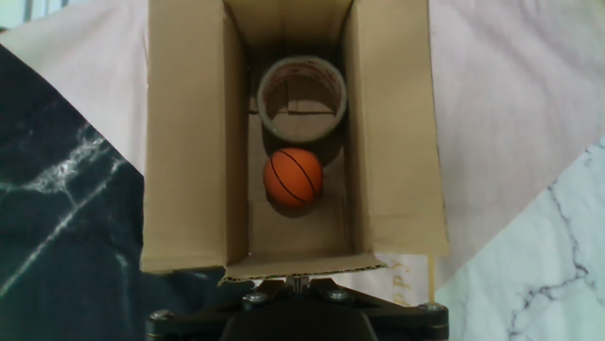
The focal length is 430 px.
Depth estimate for point x=145, y=278, please.
A: 44 cm
B: 70 cm
C: 109 cm
D: 172 cm
A

In this picture, how far from the camera is point x=32, y=155?
A: 46 cm
B: 31 cm
A

How far back from the lens is point x=493, y=17?
A: 227 cm
B: 82 cm
C: 136 cm
D: 49 cm
D

